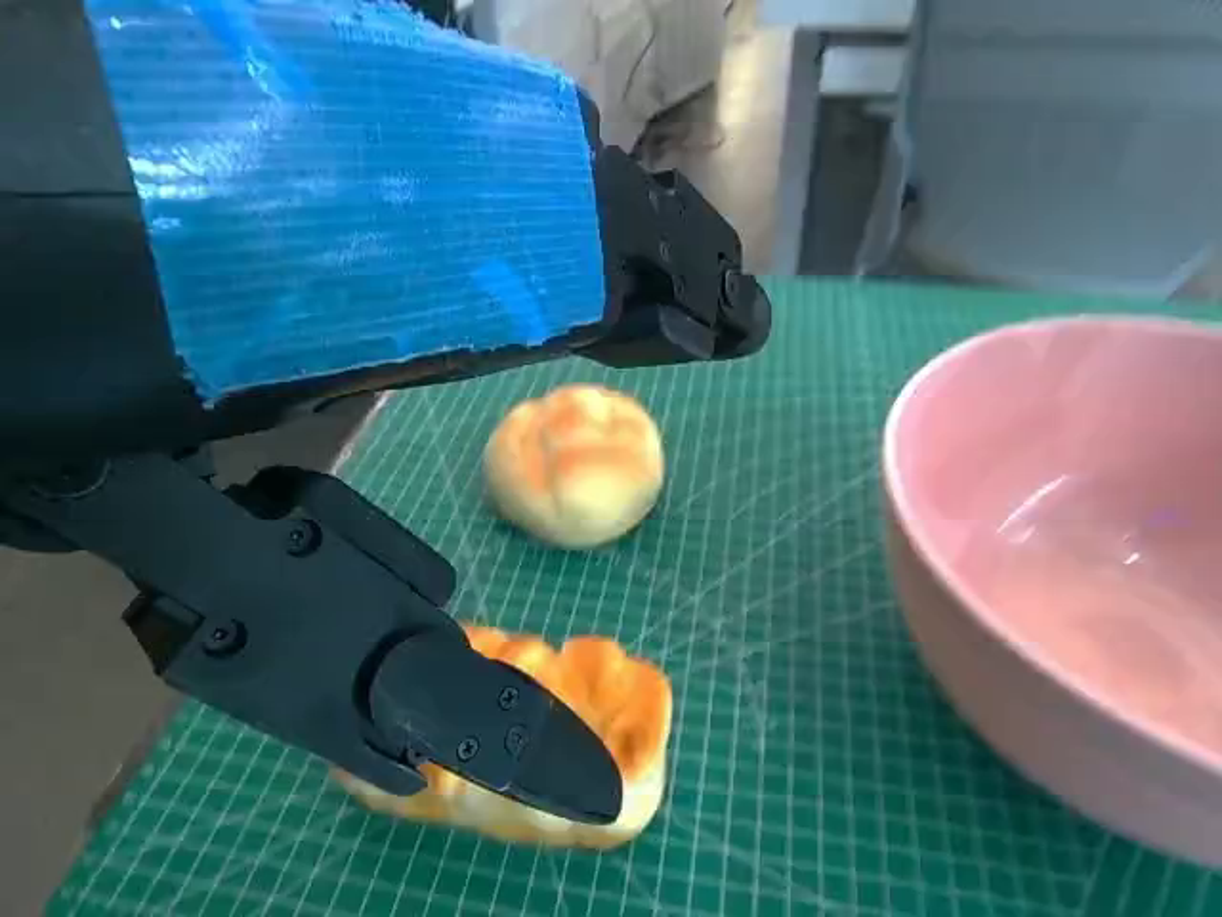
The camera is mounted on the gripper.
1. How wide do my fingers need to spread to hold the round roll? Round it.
Around 0.08 metres.
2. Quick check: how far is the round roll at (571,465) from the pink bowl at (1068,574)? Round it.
Around 0.20 metres.
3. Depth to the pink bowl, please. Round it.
Around 0.29 metres.
